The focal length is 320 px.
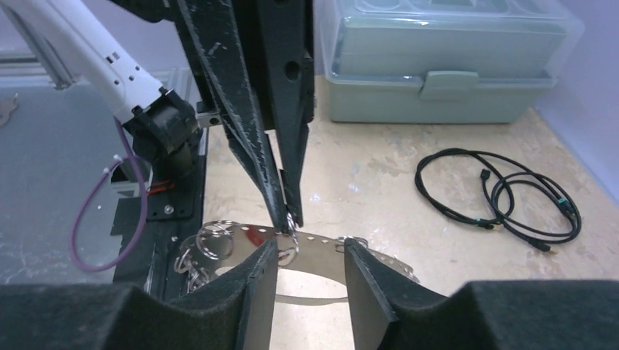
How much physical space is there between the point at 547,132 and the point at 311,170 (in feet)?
1.688

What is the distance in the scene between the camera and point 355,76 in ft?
1.796

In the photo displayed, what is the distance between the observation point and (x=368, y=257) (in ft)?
0.364

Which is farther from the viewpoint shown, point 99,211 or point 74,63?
point 99,211

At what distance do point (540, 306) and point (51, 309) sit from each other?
0.168 ft

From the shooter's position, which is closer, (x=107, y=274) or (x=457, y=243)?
(x=107, y=274)

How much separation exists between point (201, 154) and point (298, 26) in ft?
1.514

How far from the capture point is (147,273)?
0.432 meters

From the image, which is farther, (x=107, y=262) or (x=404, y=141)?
(x=404, y=141)

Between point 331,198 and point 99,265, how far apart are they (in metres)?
0.351

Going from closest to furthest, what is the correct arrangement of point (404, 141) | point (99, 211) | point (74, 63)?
1. point (74, 63)
2. point (99, 211)
3. point (404, 141)

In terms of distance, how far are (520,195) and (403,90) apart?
0.278m

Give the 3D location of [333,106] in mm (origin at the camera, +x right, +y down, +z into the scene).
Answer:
(35, -137, 601)

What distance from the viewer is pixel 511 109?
2.043 feet

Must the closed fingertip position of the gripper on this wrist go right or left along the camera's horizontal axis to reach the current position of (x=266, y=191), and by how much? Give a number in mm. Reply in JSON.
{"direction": "left", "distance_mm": 23}

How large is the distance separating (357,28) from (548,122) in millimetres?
497

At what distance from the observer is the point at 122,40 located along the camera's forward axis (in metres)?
0.649

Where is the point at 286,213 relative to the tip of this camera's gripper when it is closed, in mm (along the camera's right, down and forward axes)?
(-13, -8, 21)

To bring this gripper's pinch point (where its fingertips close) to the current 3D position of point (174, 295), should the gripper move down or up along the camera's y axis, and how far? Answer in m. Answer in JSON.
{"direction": "down", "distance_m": 0.129}

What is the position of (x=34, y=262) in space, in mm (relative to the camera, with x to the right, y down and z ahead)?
(-387, 115, 432)

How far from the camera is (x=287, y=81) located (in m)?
0.156

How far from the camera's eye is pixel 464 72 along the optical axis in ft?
1.751

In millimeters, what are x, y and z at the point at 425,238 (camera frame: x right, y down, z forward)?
(172, 93, 493)

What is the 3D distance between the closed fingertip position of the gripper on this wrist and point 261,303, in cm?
5.7

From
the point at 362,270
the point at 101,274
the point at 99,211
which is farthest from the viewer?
the point at 99,211

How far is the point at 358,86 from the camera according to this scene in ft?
1.818

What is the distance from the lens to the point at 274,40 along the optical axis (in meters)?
0.148
